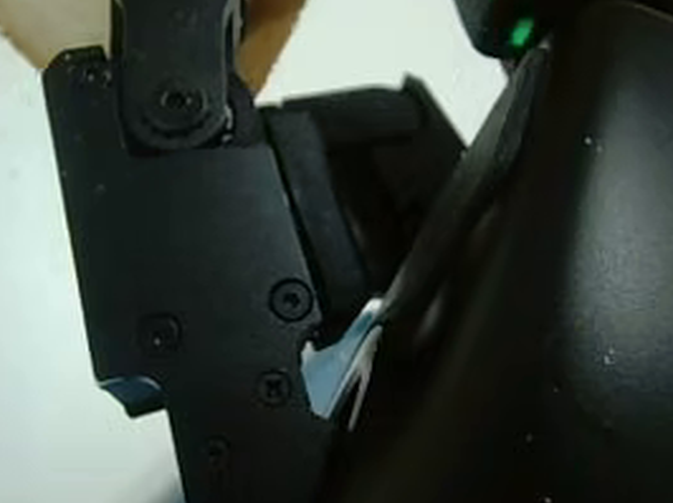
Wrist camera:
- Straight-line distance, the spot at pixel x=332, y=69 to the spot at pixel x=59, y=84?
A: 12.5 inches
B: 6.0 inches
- A
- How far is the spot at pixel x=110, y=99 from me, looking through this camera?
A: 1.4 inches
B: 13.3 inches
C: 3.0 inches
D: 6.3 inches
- C
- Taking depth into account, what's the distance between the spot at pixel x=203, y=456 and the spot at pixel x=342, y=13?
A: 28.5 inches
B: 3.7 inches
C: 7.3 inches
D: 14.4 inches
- D
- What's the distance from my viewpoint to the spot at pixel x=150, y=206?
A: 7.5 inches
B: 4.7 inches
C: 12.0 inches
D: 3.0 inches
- D
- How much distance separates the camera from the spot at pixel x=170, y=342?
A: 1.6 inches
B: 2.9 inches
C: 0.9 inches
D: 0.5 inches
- B
